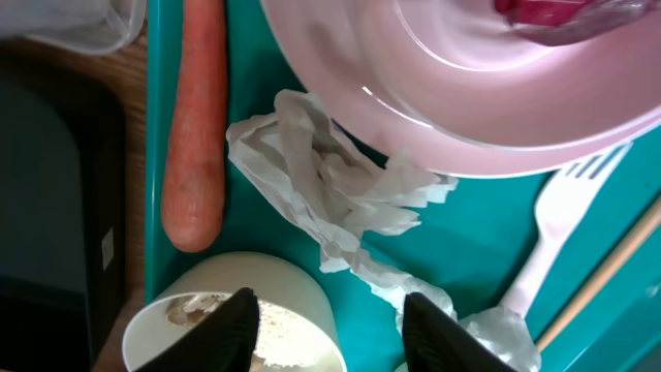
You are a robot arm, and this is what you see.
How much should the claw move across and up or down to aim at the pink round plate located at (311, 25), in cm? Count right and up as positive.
-0.7, +7.2

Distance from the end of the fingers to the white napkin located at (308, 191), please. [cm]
5.1

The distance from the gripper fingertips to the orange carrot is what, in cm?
8.9

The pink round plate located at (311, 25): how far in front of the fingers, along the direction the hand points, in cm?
7.1

